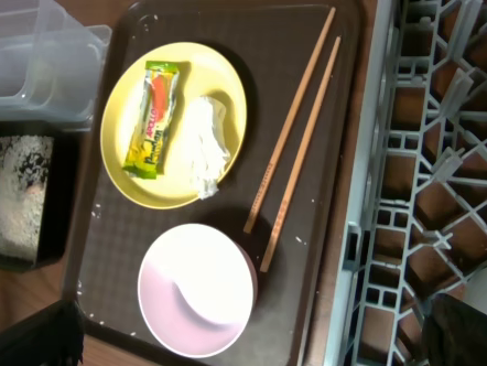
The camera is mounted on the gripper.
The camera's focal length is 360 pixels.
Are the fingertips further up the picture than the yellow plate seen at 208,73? No.
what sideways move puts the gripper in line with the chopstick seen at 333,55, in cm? That's 8 cm right.
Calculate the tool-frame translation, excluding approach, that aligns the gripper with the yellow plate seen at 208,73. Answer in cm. It's 4 cm left and 3 cm up.
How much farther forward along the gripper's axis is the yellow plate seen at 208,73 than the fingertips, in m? Approx. 0.34 m.
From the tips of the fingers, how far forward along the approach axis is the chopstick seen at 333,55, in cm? Looks like 30 cm.
